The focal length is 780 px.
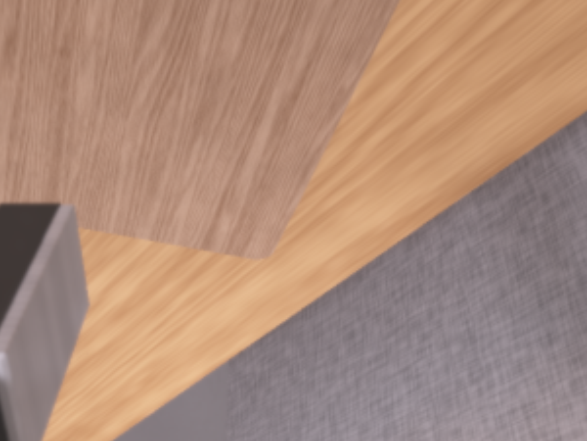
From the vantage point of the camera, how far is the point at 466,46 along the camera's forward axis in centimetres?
42.4

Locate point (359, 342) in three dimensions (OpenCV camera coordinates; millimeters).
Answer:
(72, 133, 868)

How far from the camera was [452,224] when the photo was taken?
818 millimetres

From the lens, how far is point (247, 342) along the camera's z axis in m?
0.664

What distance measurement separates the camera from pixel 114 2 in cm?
39.5

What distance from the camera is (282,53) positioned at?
42.3cm

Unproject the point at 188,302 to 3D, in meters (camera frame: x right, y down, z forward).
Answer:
(-0.083, 0.065, 0.617)

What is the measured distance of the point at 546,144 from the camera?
75.4 centimetres

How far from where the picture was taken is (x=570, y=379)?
63.5 centimetres

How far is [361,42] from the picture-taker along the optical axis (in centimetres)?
41.8

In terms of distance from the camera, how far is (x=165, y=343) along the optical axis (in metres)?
0.665
